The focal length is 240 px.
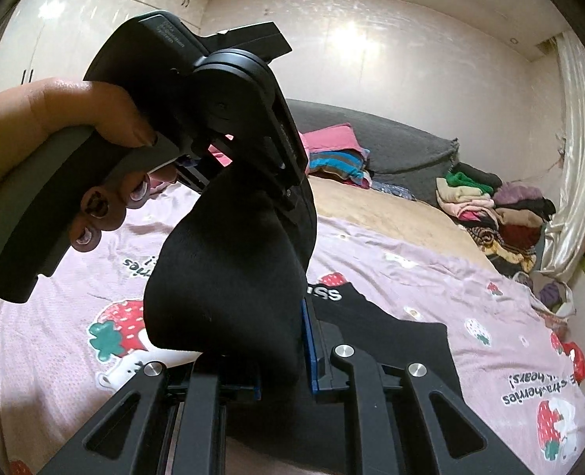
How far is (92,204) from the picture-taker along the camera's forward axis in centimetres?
7.1

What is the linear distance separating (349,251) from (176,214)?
428 mm

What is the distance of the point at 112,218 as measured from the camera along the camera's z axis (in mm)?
79

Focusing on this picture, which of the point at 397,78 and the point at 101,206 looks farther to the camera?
the point at 397,78

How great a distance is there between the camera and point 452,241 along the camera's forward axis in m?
0.883

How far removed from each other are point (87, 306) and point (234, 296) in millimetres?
285

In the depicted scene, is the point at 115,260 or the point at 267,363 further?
the point at 115,260

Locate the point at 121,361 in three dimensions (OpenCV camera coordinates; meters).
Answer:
(-0.171, 0.123, 0.171)

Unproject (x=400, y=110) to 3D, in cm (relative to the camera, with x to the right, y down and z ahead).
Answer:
(100.5, -118.3, 184.4)

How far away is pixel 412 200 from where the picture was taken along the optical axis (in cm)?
167.1

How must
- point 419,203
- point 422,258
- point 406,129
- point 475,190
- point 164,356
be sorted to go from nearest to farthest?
1. point 164,356
2. point 422,258
3. point 475,190
4. point 419,203
5. point 406,129

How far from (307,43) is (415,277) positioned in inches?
97.37

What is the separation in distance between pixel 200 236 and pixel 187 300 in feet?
0.081

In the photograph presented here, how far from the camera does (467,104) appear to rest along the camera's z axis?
1592 mm

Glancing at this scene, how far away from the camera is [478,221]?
1.257 m

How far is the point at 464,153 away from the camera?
5.719ft

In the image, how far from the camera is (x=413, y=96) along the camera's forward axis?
1759 millimetres

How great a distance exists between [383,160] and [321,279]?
1.759 m

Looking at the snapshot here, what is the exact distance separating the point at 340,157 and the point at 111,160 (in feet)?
5.482

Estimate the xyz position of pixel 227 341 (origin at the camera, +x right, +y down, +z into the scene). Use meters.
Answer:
(-0.021, 0.035, 0.072)

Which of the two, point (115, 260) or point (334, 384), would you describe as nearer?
point (334, 384)

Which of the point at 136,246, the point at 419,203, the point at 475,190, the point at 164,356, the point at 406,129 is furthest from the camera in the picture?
the point at 406,129

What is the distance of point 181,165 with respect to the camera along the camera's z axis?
0.351 ft
